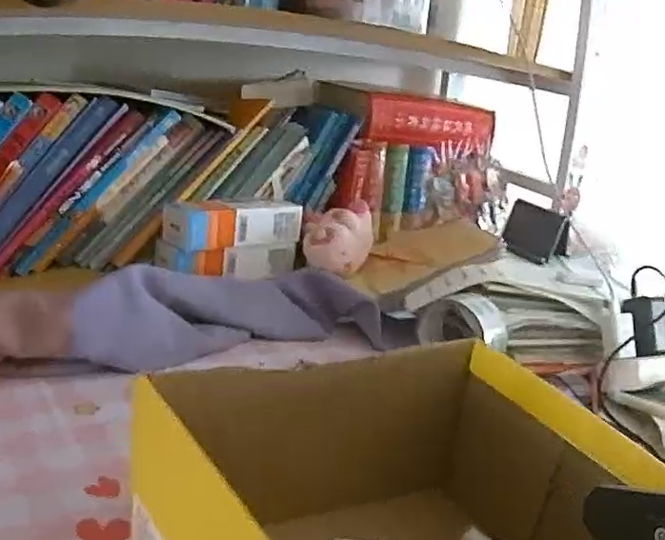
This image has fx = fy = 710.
Prompt: Find the depth of the spot at pixel (450, 364). (Unit: centimeters) Digits only.
Response: 46.9

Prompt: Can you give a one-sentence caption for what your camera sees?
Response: A cluttered desk with a row of leaning books, a pink pig figure, a purple cloth and a cardboard box in the foreground.

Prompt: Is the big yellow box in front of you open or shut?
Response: It is open at the top.

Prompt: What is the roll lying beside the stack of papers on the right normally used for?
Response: Sticking or sealing things

Prompt: Of the two, the purple cloth at (198, 318) and the yellow-rimmed cardboard box at (198, 499), which is closest to the camera?
Response: yellow-rimmed cardboard box

